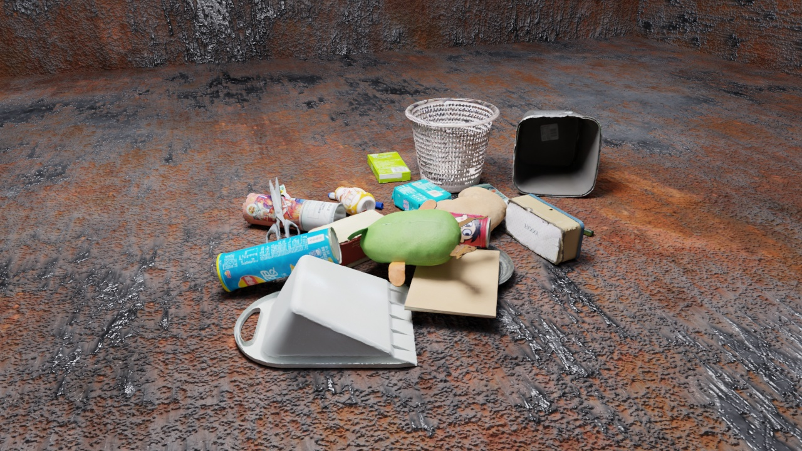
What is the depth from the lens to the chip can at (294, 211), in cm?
124.3
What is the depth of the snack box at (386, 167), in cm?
154.0
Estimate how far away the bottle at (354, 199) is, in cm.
130.9
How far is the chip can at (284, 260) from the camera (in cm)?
102.8
